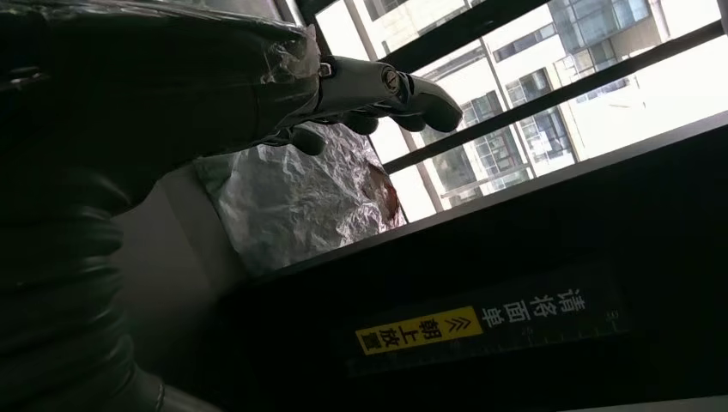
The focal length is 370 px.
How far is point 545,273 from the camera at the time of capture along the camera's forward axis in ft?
0.772

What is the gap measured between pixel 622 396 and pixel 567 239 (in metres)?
0.113

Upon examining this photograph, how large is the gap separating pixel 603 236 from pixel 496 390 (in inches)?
5.32

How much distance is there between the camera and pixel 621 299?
8.80 inches

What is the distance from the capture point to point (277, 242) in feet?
1.345

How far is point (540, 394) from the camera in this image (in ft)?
0.842

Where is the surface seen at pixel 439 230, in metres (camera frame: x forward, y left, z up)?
(0.255, -0.050, -0.015)

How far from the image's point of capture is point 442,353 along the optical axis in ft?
0.907

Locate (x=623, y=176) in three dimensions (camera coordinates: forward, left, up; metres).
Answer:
(0.208, -0.146, 0.018)

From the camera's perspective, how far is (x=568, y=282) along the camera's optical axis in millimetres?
232

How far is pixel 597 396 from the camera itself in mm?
243

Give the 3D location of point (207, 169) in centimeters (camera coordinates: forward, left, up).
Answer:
(38.9, 16.8, 4.1)

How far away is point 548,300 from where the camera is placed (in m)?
0.239

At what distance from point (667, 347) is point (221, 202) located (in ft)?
1.264

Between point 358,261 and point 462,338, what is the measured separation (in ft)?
0.310

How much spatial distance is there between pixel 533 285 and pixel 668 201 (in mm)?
88

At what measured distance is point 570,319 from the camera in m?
0.237

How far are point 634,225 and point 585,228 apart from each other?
25mm
